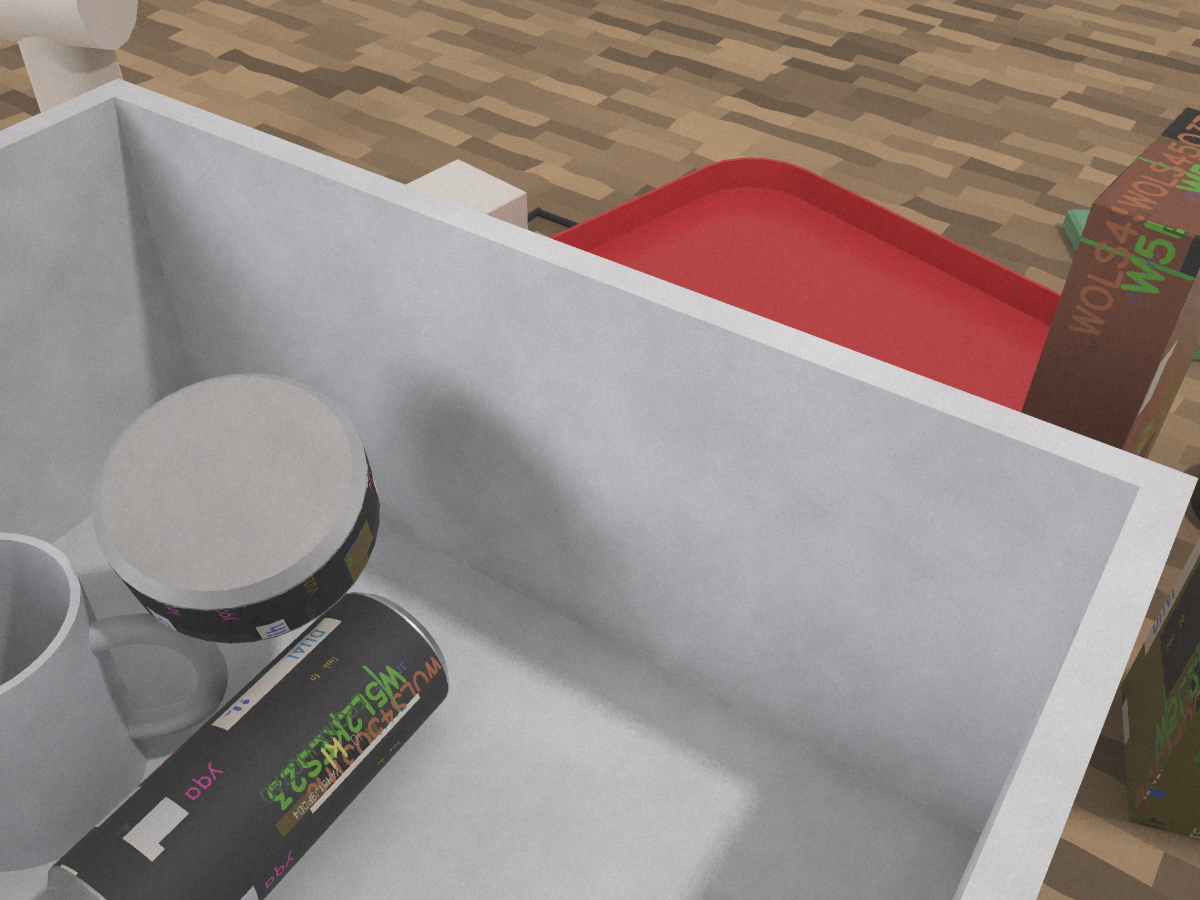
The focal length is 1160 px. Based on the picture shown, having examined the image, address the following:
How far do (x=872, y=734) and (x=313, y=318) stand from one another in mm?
257

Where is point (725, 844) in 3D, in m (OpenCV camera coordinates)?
(0.043, 0.135, 0.397)

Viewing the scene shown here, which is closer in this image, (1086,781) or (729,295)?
(1086,781)

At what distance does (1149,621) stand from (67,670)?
1.333 ft

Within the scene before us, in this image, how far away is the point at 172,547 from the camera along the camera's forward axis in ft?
1.146

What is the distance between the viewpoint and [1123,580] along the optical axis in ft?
0.871

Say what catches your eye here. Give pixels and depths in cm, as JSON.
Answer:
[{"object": "can", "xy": [238, 507], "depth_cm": 35.6}, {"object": "box", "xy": [1129, 301], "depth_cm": 39.1}]

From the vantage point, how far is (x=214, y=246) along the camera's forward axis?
457 mm

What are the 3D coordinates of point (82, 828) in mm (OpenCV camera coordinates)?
(-173, 126, 388)

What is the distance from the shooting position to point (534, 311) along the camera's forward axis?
375 mm

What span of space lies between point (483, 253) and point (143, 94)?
16.6cm

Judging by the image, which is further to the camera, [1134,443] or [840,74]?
[840,74]

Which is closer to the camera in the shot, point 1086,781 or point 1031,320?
point 1086,781

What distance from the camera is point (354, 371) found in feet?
1.484

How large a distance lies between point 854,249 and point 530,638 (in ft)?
1.103

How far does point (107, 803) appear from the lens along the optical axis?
393mm

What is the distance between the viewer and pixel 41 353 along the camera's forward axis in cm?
45.3

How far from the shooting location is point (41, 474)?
47.5 cm
